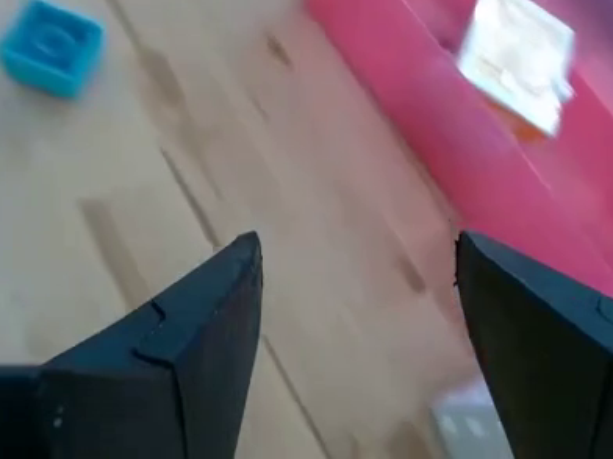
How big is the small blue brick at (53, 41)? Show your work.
Actual size ≈ 3.7 cm
Endpoints: (35, 88), (66, 9)
Size in the image = √((66 − 35)² + (88 − 9)²) = 85 px
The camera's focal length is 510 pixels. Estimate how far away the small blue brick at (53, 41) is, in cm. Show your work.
Distance from the camera = focal length × actual size ÷ size in the image = 510 × 3.7 ÷ 85 = 22.2 cm
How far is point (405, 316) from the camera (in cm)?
25.1
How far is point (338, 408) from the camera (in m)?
0.223
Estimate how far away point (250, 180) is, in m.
0.251
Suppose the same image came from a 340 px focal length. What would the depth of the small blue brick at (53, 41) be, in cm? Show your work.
Distance from the camera = focal length × actual size ÷ size in the image = 340 × 3.7 ÷ 85 = 14.8 cm
